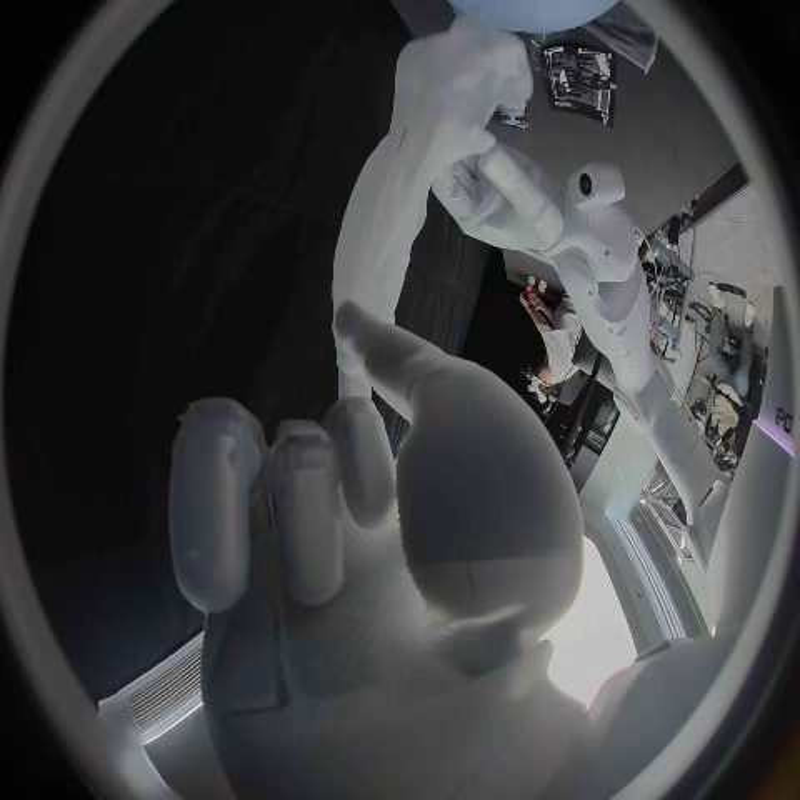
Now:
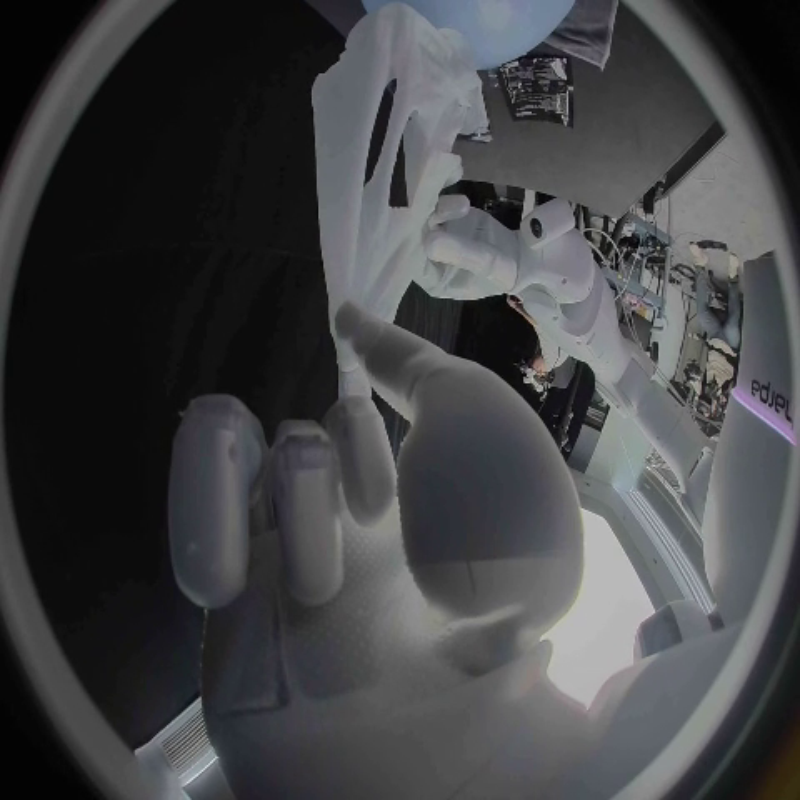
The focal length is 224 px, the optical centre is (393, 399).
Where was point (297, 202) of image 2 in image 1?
[318, 159]
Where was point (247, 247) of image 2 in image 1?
[261, 195]
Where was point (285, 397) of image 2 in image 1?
[285, 360]
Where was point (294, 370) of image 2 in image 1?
[296, 334]
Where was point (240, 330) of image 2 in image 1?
[244, 280]
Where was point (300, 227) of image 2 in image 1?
[319, 186]
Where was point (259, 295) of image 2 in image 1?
[268, 247]
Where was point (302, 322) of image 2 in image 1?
[310, 284]
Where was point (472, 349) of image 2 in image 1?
[480, 350]
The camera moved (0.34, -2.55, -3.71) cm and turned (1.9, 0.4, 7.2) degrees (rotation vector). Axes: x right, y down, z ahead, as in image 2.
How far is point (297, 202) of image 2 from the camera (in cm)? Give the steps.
In image 1: (318, 159)
Lens distortion: too large to triangulate
Estimated depth ~ 47.5 cm
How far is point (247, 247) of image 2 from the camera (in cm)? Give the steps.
In image 1: (261, 195)
Lens distortion: too large to triangulate
Estimated depth ~ 40.6 cm
